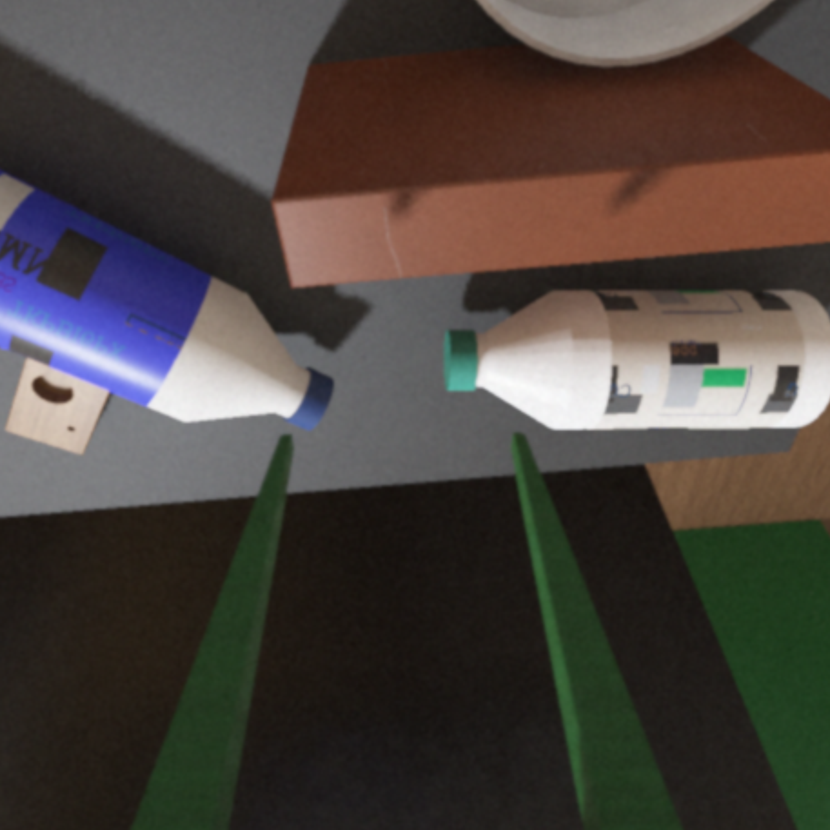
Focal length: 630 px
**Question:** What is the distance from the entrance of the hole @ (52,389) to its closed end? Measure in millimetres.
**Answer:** roughly 8 millimetres

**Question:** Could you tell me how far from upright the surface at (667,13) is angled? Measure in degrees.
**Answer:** roughly 0°

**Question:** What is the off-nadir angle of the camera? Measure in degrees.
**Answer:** roughly 45°

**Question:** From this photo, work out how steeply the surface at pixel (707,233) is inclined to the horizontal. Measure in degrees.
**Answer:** roughly 0°

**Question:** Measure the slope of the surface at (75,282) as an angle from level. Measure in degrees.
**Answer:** roughly 48°

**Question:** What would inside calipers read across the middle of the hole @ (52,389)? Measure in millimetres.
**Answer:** roughly 21 millimetres

